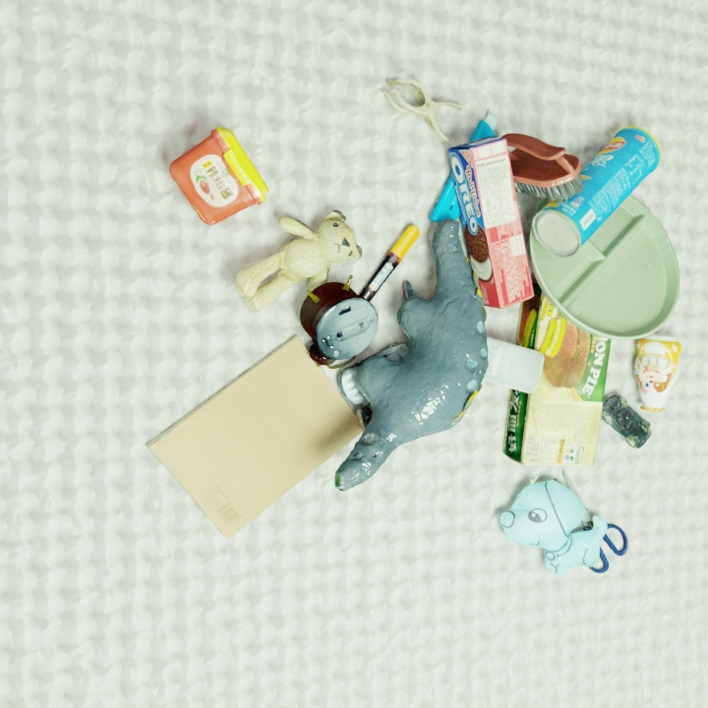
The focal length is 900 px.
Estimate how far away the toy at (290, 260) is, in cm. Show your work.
Edges: (238, 291), (345, 216)
True span across the line of sight: about 15.0 cm
Span in the image = sqrt((345 - 238)^2 + (291 - 216)^2) = 131 px
Distance = focal length * true span / span in the image = 900 * 15.0 / 131 = 103.1 cm
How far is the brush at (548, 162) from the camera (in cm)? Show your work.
Edges: (503, 136), (582, 187)
True span across the line of sight: about 11.5 cm
Span in the image = sqrt((582 - 503)^2 + (187 - 136)^2) = 94 px
Distance = focal length * true span / span in the image = 900 * 11.5 / 94 = 110.1 cm
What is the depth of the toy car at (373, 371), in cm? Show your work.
Edges: (339, 387), (408, 351)
True span across the line of sight: about 9.6 cm
Span in the image = sqrt((408 - 339)^2 + (387 - 351)^2) = 78 px
Distance = focal length * true span / span in the image = 900 * 9.6 / 78 = 110.8 cm
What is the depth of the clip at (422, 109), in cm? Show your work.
Edges: (388, 78), (448, 142)
True span across the line of sight: about 10.6 cm
Span in the image = sqrt((448 - 388)^2 + (142 - 78)^2) = 88 px
Distance = focal length * true span / span in the image = 900 * 10.6 / 88 = 108.4 cm
